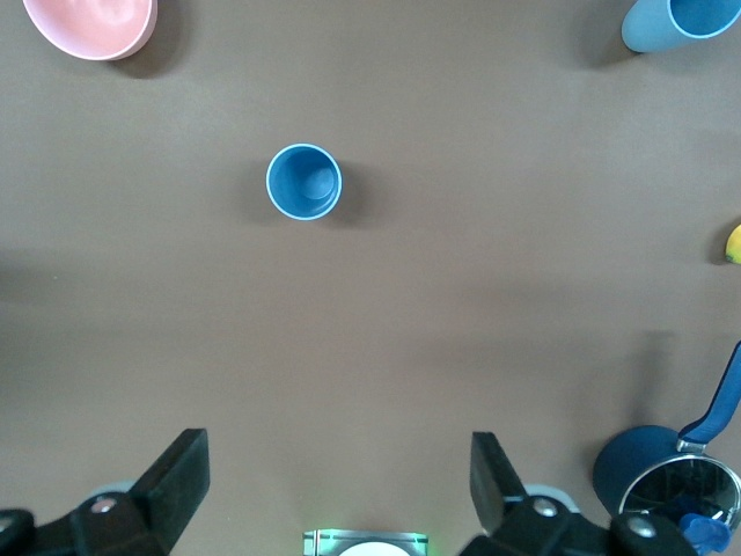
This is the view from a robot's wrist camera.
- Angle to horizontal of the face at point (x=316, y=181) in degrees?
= 3
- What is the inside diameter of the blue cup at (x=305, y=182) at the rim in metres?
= 0.07
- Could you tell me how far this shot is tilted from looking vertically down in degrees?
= 14
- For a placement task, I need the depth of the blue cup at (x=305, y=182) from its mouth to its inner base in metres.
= 0.10
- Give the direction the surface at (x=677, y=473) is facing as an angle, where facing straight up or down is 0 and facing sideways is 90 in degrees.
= 11
